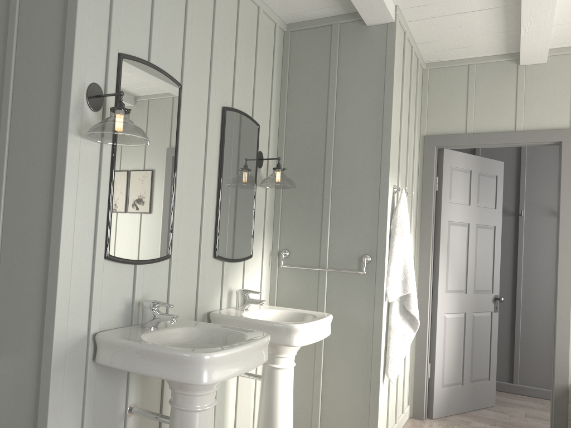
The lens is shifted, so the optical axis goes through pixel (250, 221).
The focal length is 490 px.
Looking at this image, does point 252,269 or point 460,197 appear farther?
point 460,197

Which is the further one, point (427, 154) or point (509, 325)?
point (509, 325)

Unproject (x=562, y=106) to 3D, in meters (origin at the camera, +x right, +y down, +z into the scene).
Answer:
(2.20, -0.81, 3.47)

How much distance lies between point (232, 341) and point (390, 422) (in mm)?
1659

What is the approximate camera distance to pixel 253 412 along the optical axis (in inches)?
124

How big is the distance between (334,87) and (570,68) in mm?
1738

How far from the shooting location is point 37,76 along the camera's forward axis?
190 centimetres

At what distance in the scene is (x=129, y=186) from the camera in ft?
6.75

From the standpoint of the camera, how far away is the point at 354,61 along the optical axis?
3142 mm

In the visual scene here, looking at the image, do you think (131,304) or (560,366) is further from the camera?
(560,366)

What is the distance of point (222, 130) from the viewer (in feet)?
8.85

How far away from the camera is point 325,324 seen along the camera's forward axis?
2.63 m

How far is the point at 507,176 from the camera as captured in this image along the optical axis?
4777 millimetres

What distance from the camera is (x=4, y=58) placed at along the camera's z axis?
2.00m

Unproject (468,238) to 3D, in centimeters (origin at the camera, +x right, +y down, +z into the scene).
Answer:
(178, 14, 402)

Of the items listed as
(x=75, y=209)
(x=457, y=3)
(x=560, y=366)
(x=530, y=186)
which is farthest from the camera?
(x=530, y=186)

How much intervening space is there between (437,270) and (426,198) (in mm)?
566

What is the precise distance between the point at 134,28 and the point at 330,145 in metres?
1.52

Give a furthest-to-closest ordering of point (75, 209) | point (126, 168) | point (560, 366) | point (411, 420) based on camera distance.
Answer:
point (411, 420) → point (560, 366) → point (126, 168) → point (75, 209)

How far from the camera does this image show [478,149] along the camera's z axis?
16.1 ft

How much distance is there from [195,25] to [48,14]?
0.78 metres

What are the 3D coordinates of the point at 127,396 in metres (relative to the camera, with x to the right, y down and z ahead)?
(-0.53, 0.75, 2.10)

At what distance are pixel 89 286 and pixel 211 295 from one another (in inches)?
34.7
